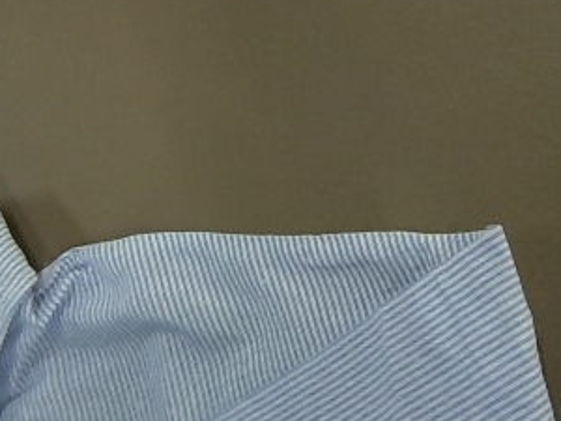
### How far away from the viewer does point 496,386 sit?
27.1 centimetres

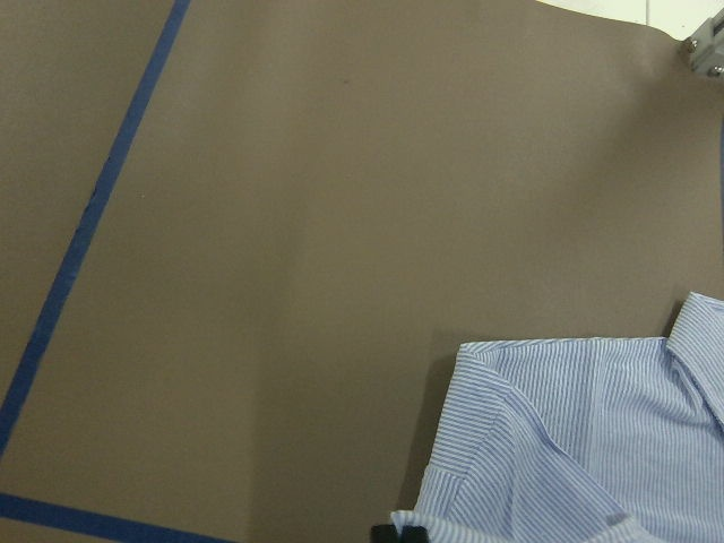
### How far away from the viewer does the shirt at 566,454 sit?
29.0 centimetres

